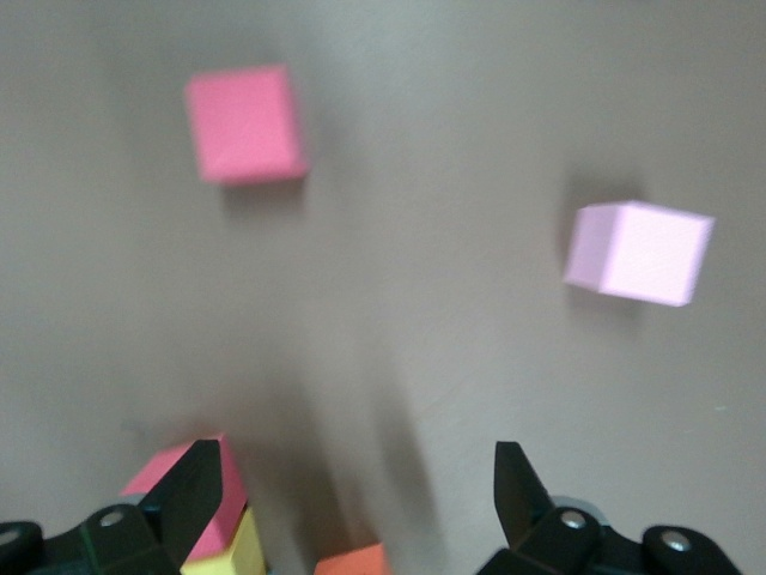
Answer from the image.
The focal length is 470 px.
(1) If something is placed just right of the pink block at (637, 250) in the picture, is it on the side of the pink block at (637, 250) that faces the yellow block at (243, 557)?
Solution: no
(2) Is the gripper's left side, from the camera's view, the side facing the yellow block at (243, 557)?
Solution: yes
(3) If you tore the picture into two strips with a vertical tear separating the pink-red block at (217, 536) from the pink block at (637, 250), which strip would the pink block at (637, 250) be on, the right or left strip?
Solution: right
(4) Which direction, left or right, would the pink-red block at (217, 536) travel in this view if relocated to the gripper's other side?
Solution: right
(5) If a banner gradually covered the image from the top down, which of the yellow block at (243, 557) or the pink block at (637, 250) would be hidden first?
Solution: the pink block
